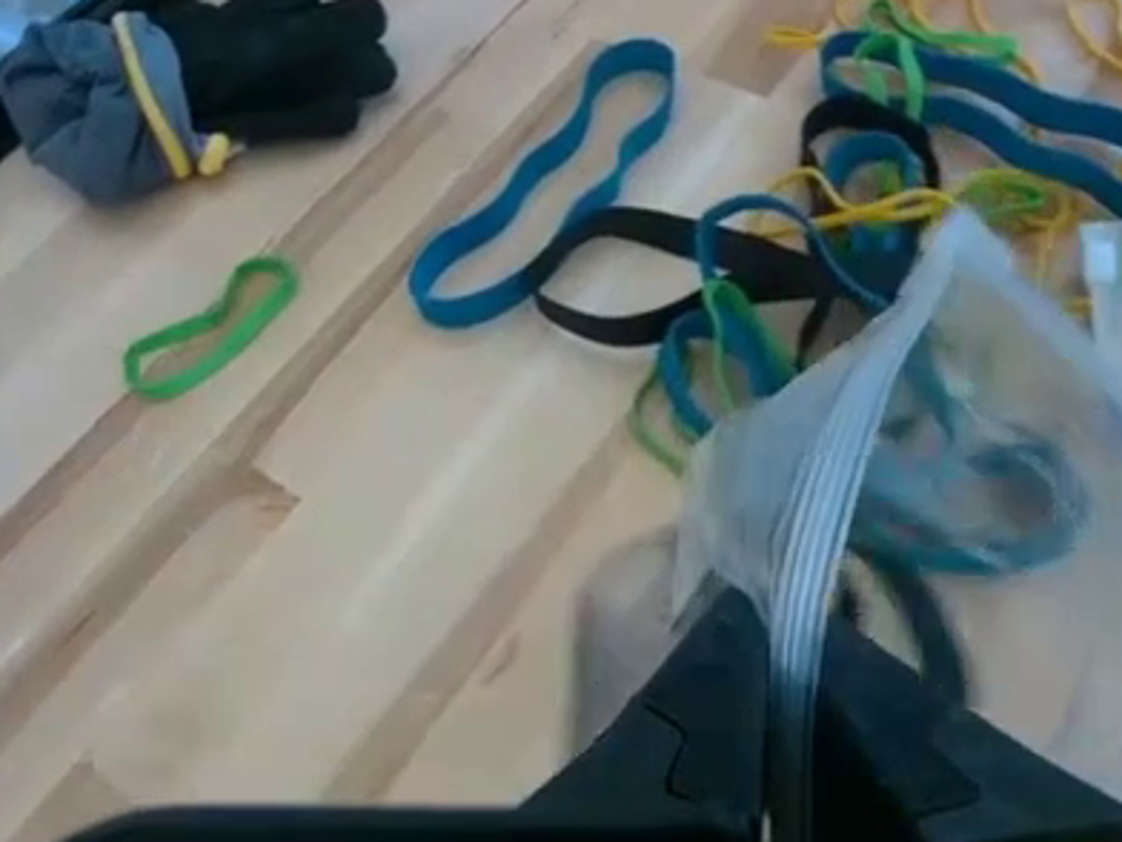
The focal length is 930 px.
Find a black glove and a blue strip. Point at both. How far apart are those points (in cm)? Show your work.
Black glove: pixel (284, 61), depth ≈ 37.4 cm
Blue strip: pixel (633, 55), depth ≈ 40.2 cm
Difference across the image ≈ 14.2 cm
Depth difference = 40.2 − 37.4 = 2.8 cm
Distance = √(difference across the image² + depth difference²) = √(14.2² + 2.8²) = 14.5 cm
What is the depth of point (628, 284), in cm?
35.2
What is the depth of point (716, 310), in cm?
30.9
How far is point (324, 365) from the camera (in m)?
0.342
